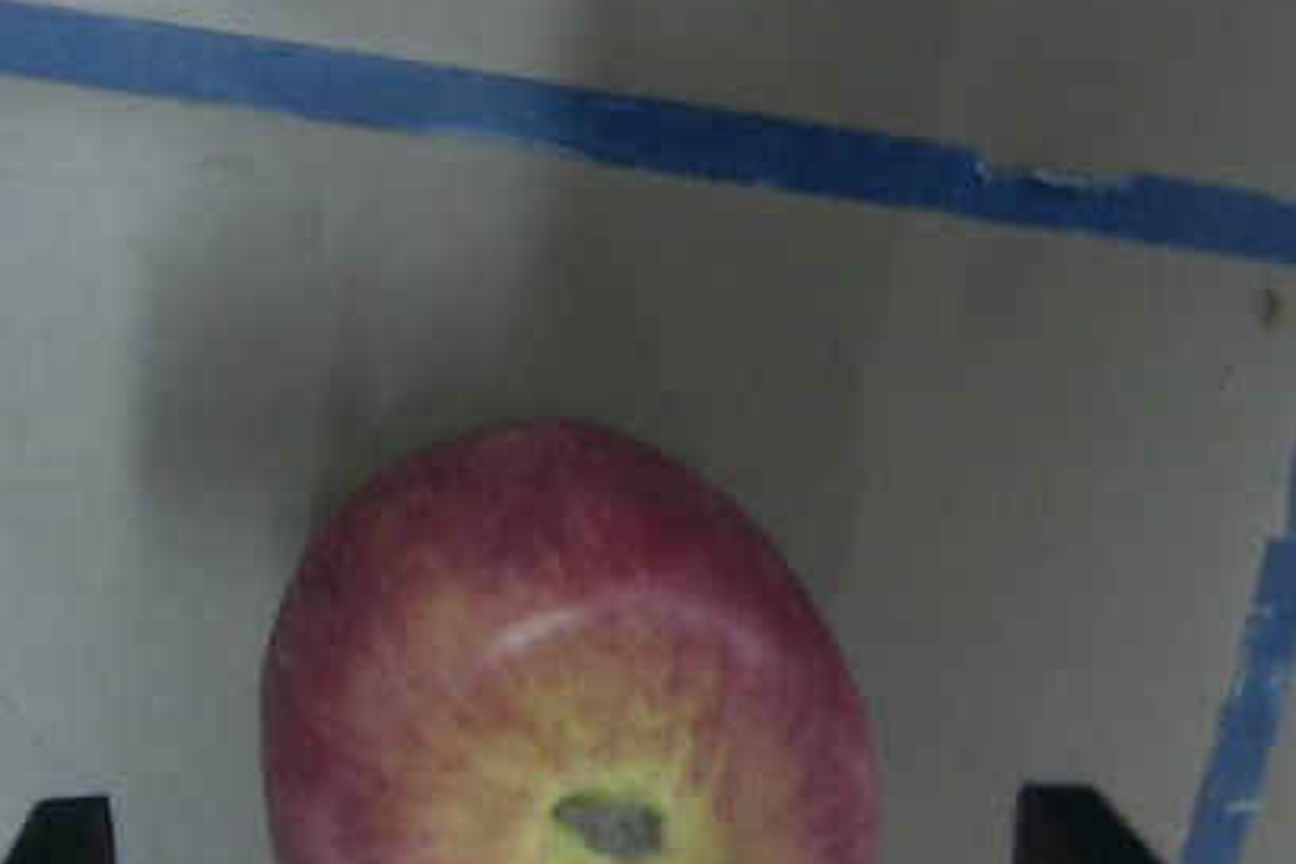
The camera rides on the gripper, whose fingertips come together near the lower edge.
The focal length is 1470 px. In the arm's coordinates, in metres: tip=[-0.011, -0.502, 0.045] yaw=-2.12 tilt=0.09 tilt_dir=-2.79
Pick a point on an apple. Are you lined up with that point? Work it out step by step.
Apple: at (570, 773)
Spot straight below the gripper: (554, 823)
Gap right in the image ~ 0.001 m
Gap up in the image ~ 0.005 m
Image right, in the arm's axes = (cos(yaw), sin(yaw)) = (cos(-2.12), sin(-2.12)) = (-0.522, -0.853)
Image up, in the arm's axes = (-sin(yaw), cos(yaw)) = (0.853, -0.522)
Move = gap right * image right + gap up * image up = 0.001 * (-0.522, -0.853) + 0.005 * (0.853, -0.522) = (0.004, -0.003) m
Target = tip + move = (-0.011, -0.502) + (0.004, -0.003) = (-0.007, -0.505) m
Distance to move = sqrt(0.004**2 + (-0.003)**2) = 0.005 m
Lined up (within 0.02 m)? 0.005 < 0.02, so yes
